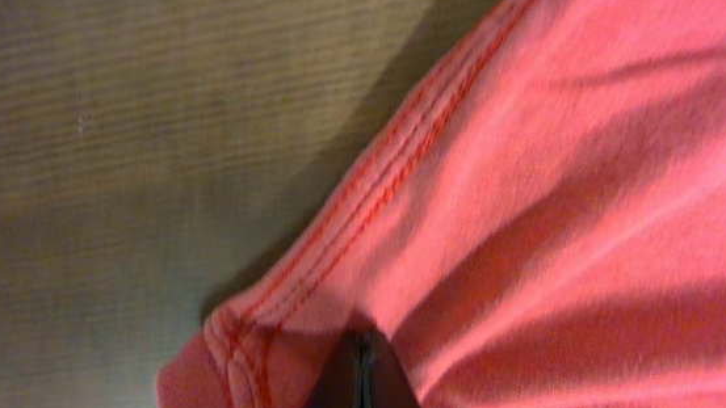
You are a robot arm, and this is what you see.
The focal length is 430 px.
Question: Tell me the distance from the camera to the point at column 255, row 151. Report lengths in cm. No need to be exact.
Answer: 9 cm

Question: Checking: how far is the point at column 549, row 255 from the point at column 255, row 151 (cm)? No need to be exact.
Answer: 7 cm

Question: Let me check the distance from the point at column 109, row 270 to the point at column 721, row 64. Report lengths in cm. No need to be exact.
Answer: 14 cm

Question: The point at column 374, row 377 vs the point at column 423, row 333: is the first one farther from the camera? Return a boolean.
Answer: false

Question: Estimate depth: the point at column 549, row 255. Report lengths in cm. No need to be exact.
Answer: 9 cm

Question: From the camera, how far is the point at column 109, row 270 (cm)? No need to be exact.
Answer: 10 cm

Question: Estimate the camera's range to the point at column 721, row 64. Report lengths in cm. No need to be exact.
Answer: 8 cm

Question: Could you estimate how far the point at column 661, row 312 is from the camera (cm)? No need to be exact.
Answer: 9 cm

